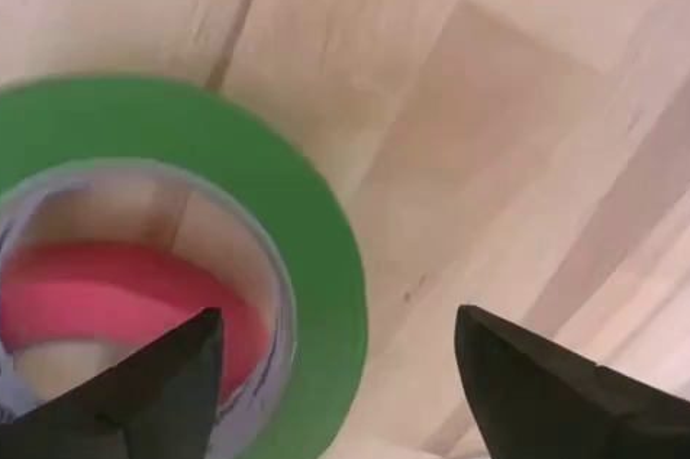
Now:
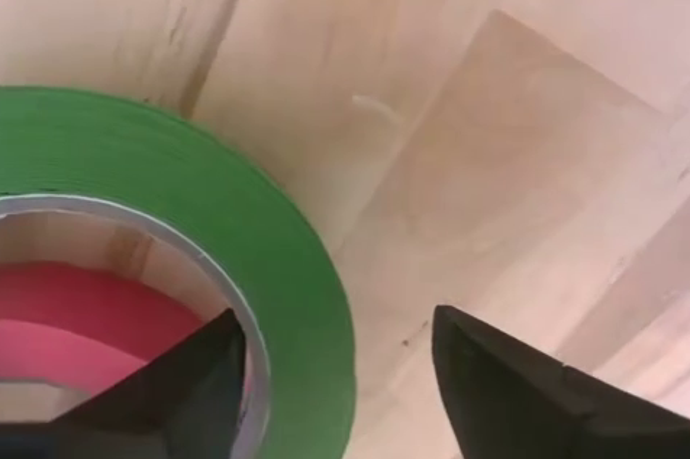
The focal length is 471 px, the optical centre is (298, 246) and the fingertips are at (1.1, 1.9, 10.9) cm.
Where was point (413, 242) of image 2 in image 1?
[411, 199]
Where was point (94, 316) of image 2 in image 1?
[138, 280]
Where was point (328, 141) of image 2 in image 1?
[334, 115]
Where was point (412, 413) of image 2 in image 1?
[414, 364]
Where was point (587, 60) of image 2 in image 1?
[541, 34]
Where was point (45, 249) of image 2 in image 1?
[90, 228]
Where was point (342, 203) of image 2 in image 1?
[348, 167]
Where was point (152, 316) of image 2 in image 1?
[186, 281]
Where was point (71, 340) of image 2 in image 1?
[119, 301]
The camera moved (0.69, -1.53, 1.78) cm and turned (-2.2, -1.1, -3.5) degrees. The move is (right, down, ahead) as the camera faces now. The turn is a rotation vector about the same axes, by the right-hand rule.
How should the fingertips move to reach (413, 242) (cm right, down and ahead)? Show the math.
In image 1: (411, 199)
Lens distortion: small
Corrected for the turn = (411, 199) rotated by (2.2, 1.1, 3.5) degrees = (424, 188)
Parallax in y = 188 - 242 = -54 px
Pixels from centre = 188 - 246 = -58 px
Depth = (focal length * move down - pixels from centre * move ahead) / parallax = (471 * (-1.53) - (-58) * 1.78) / (-54) = (-720.63 - (-103.24)) / (-54) = -617.39 / (-54) = 11.4 cm
Right of the camera = (x - centre x) * depth / focal length = (413 - 298) * 11.4 / 471 = 2.8 cm
Down from the camera = (y - centre y) * depth / focal length = (242 - 246) * 11.4 / 471 = -0.1 cm
Offset = (right, down, depth) - fingertips = (2.8, -0.1, 11.4) - (1.1, 1.9, 10.9) = (1.7, -2.0, 0.5) cm
Is that point where the fingertips would close? maybe
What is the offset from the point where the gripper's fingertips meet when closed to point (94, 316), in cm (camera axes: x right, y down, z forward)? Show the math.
In image 1: (138, 280)
Lens distortion: small
Corrected for the turn = (138, 280) rotated by (2.2, 1.1, 3.5) degrees = (147, 252)
Parallax in y = 252 - 316 = -64 px
Pixels from centre = 252 - 246 = 6 px
Depth = (focal length * move down - pixels from centre * move ahead) / parallax = (471 * (-1.53) - 6 * 1.78) / (-64) = (-720.63 - 10.68) / (-64) = -731.31 / (-64) = 11.4 cm
Right of the camera = (x - centre x) * depth / focal length = (94 - 298) * 11.4 / 471 = -4.9 cm
Down from the camera = (y - centre y) * depth / focal length = (316 - 246) * 11.4 / 471 = 1.7 cm
Offset = (right, down, depth) - fingertips = (-4.9, 1.7, 11.4) - (1.1, 1.9, 10.9) = (-6.0, -0.2, 0.5) cm
Is that point where the fingertips would close? no
